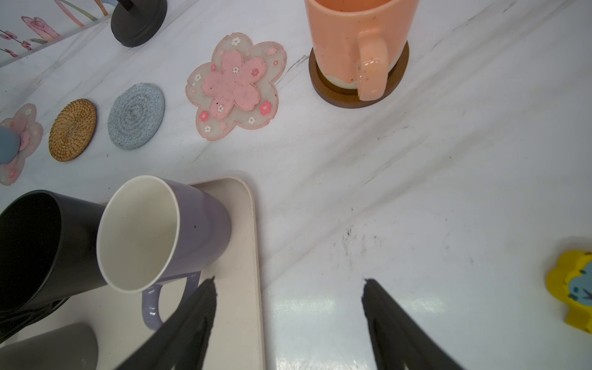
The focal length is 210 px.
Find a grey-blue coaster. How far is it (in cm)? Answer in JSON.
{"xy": [136, 113], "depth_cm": 32.0}
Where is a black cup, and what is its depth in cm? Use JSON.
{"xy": [48, 222], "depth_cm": 20.4}
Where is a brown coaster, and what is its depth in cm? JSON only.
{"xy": [72, 129], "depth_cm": 35.8}
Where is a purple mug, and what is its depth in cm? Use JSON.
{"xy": [149, 247], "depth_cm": 21.5}
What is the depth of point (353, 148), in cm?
22.5
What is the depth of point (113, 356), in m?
0.25
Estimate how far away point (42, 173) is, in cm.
36.2
